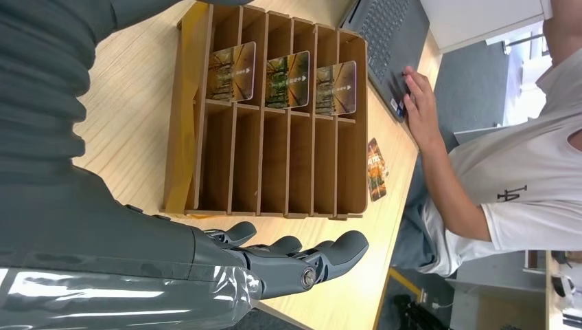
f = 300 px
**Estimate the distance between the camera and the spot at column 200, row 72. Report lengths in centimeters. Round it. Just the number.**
26

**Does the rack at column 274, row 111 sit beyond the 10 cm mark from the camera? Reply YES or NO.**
YES

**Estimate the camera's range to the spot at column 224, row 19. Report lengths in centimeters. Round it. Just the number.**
29

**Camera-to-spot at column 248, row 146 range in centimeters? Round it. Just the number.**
28

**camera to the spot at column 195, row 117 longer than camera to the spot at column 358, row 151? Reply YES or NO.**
NO

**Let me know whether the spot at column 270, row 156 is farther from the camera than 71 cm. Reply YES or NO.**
NO

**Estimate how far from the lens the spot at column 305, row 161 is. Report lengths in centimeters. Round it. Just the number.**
29

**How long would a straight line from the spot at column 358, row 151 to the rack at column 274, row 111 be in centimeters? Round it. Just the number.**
10

